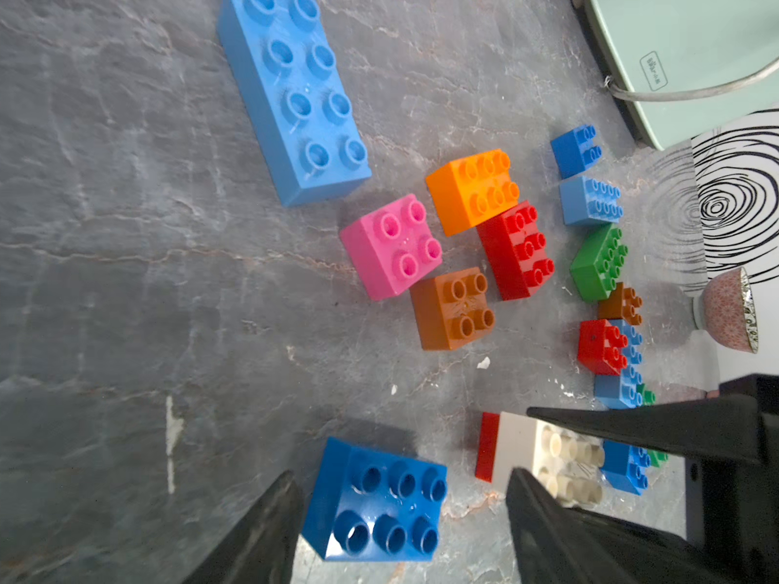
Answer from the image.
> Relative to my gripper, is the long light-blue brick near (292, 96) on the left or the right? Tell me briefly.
The long light-blue brick near (292, 96)? left.
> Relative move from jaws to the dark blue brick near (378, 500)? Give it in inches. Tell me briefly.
Looks like 0.3 inches left, 0.8 inches down and 0.3 inches forward.
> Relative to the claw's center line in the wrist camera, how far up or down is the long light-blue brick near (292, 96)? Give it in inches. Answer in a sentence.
Shift 3.7 inches up to line up.
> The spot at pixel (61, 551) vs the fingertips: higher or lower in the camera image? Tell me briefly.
The spot at pixel (61, 551) is lower in the camera image.
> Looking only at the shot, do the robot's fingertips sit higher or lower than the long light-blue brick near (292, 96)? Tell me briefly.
The robot's fingertips are lower in the shot.
